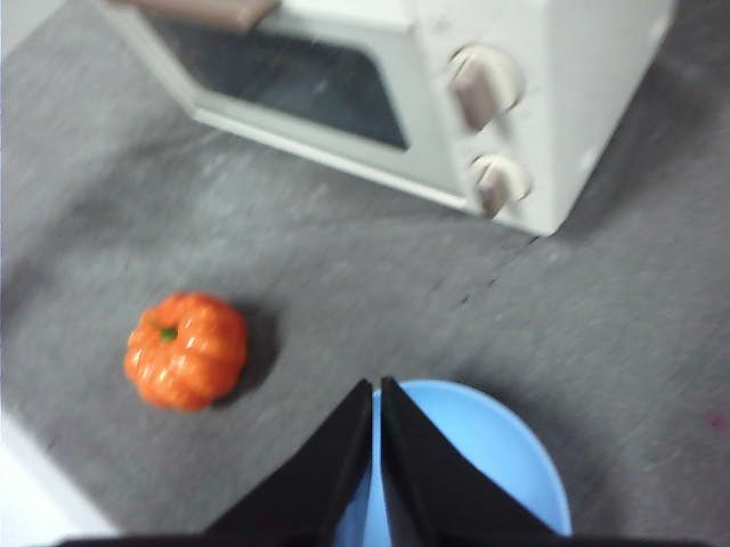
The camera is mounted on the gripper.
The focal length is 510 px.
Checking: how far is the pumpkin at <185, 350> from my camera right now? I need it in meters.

0.340 m, roughly.

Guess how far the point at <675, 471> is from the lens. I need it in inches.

The point at <675, 471> sits about 10.8 in away.

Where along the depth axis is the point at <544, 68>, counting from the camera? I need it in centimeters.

Looks like 21.9 cm.

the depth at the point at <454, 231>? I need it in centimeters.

That's 38.5 cm.

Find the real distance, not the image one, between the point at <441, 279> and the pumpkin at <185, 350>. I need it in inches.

They're about 7.1 in apart.

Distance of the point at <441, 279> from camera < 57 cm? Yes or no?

yes

